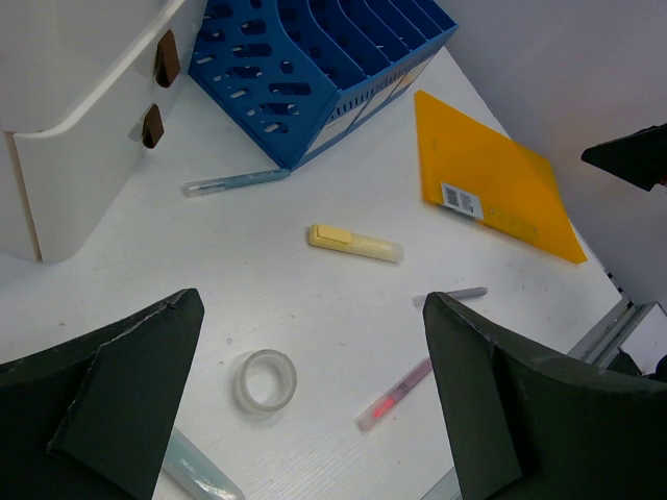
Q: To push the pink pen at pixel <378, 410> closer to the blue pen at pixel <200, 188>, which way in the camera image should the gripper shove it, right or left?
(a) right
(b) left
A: (b) left
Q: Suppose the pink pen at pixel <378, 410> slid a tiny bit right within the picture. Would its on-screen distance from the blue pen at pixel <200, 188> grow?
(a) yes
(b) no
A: (a) yes
